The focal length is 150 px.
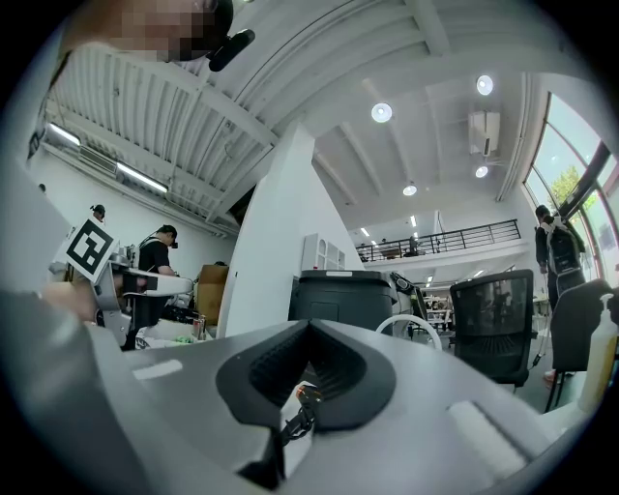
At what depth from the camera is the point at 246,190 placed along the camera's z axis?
215.2 centimetres

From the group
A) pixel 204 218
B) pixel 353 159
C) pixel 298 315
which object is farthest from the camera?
pixel 353 159

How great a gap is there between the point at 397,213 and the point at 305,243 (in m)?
5.96

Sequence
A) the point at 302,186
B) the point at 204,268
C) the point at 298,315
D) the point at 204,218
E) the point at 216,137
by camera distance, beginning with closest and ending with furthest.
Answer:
the point at 298,315, the point at 302,186, the point at 204,268, the point at 216,137, the point at 204,218

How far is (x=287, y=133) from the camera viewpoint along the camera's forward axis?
119.6 centimetres

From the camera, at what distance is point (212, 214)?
2.82 meters

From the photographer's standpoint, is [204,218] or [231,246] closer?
[204,218]

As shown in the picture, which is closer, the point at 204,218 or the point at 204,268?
the point at 204,268

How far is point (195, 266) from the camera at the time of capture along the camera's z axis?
3213mm

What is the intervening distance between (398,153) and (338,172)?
98.53 inches

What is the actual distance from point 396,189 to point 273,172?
689.8cm

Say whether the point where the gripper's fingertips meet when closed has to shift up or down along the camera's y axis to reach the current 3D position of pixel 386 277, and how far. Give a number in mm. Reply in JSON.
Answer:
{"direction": "down", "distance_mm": 101}

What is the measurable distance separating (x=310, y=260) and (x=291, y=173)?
138.7 centimetres

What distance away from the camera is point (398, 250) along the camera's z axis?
6105 millimetres

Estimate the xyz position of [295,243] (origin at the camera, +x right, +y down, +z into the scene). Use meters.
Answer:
(-0.084, -0.021, 0.869)

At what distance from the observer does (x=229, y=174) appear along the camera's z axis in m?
2.11

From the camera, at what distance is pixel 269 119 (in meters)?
1.30

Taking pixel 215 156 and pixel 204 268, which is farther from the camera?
pixel 215 156

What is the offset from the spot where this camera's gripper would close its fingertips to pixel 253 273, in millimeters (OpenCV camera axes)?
(-263, 76, 572)

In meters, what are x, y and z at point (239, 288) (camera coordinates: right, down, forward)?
(-0.365, 0.219, 0.705)

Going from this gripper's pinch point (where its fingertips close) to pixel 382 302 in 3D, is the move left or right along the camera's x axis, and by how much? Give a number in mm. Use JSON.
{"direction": "right", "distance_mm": 367}

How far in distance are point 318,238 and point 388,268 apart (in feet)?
15.24

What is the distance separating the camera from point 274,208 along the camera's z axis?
0.79 metres

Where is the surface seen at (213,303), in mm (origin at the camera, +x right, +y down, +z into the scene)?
(-1066, 627, 1393)

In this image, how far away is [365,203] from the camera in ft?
22.74

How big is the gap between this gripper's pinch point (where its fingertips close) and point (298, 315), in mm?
737

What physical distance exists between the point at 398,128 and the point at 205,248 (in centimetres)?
681.4
